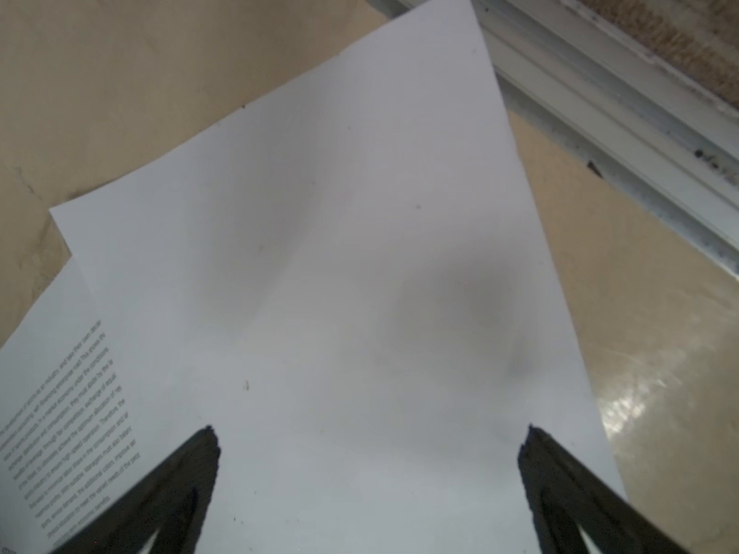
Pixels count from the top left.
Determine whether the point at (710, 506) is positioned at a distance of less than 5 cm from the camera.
No

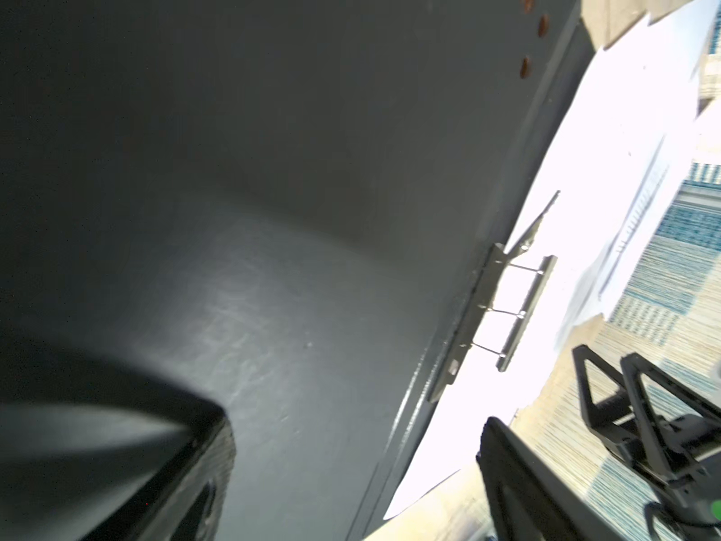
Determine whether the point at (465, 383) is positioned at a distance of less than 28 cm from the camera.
Yes

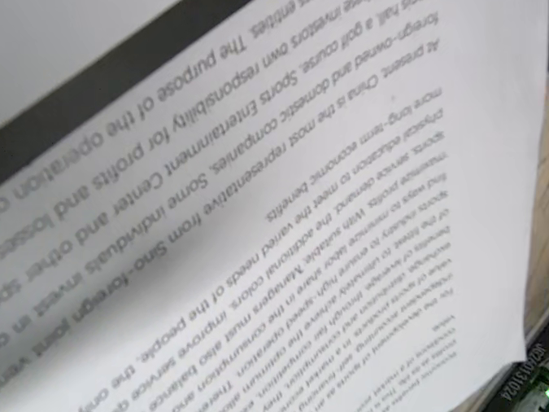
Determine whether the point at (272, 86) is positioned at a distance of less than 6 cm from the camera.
No

